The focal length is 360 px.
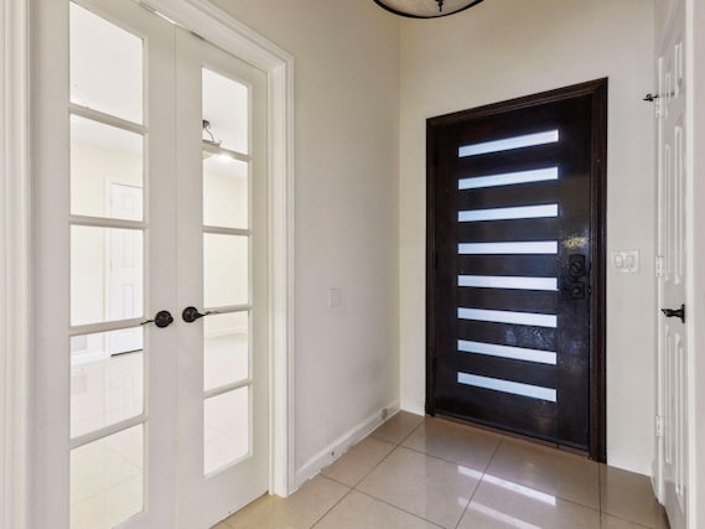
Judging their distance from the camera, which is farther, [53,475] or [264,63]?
[264,63]

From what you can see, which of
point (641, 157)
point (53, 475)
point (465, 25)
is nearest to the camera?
point (53, 475)

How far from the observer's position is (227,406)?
65.3 inches

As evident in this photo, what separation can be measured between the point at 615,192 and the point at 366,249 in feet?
4.89

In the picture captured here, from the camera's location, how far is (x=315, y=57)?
2.00 metres

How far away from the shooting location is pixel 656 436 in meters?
1.87

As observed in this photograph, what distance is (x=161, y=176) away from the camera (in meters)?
1.39

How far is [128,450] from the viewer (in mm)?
1319

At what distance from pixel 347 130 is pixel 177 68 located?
106 centimetres

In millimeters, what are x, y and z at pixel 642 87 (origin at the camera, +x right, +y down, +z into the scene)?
(1614, -987, 2012)

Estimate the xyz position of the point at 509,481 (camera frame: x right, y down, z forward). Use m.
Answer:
(0.85, 1.17, 1.94)

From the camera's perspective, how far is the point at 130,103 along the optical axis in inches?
51.5

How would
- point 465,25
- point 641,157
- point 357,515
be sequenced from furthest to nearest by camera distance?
point 465,25 > point 641,157 > point 357,515

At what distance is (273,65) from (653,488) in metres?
2.91

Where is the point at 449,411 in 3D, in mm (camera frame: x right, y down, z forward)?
(709, 1086, 2635)

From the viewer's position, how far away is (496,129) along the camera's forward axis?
244 centimetres

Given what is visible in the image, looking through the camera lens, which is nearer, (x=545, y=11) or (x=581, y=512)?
(x=581, y=512)

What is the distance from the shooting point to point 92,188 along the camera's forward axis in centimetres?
120

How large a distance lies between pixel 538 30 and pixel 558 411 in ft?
7.96

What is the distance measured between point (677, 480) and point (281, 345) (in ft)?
5.86

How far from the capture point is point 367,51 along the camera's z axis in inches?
96.0

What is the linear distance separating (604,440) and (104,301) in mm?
2657

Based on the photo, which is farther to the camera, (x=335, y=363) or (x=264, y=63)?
(x=335, y=363)
